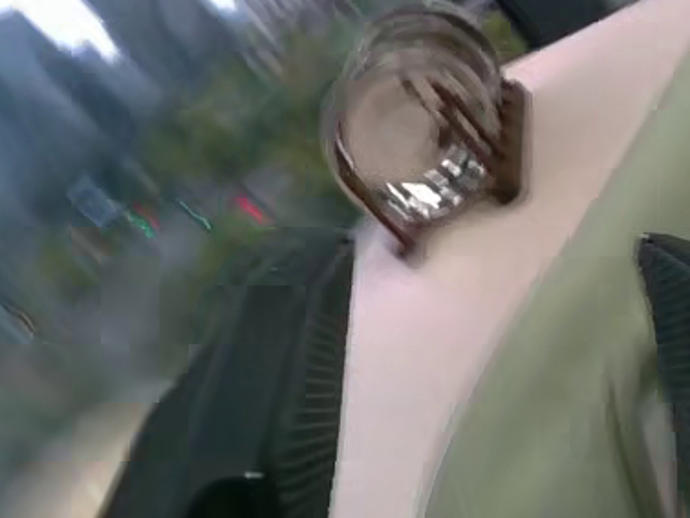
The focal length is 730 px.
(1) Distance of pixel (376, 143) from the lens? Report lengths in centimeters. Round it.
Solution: From the lens, pixel (376, 143) is about 55 cm away.
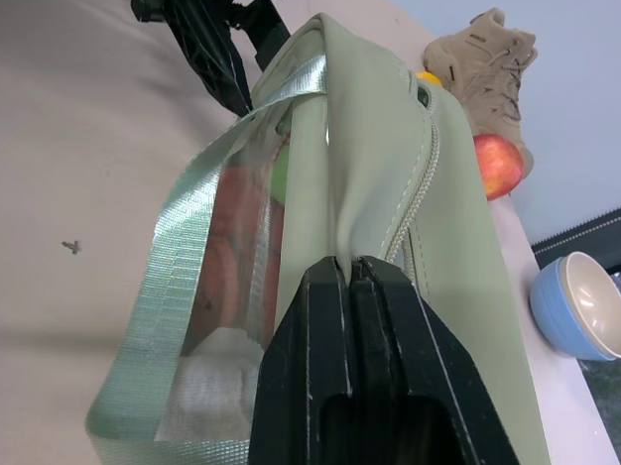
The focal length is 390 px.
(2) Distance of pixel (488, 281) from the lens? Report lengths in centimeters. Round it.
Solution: From the lens, pixel (488, 281) is about 12 cm away.
